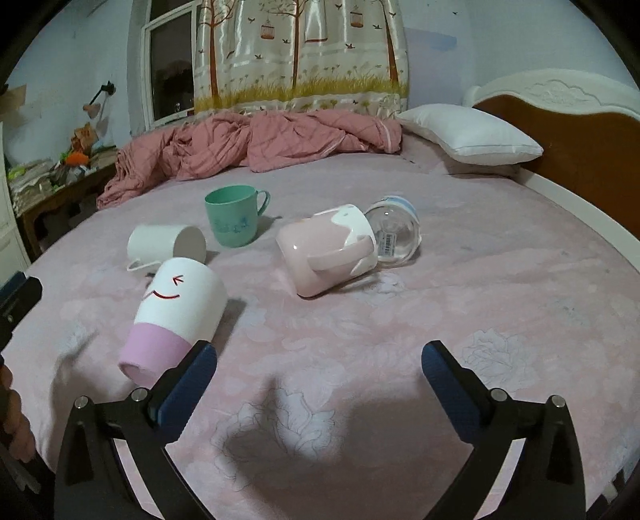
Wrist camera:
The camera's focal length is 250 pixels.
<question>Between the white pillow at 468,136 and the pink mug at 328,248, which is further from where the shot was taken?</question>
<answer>the white pillow</answer>
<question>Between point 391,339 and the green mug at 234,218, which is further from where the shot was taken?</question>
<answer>the green mug at 234,218</answer>
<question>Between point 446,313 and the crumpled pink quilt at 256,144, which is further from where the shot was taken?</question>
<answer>the crumpled pink quilt at 256,144</answer>
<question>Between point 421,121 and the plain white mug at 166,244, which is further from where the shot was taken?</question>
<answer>point 421,121</answer>
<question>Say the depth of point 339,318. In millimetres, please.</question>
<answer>about 224 mm</answer>
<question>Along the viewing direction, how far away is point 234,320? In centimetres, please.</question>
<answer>about 23.4 cm</answer>
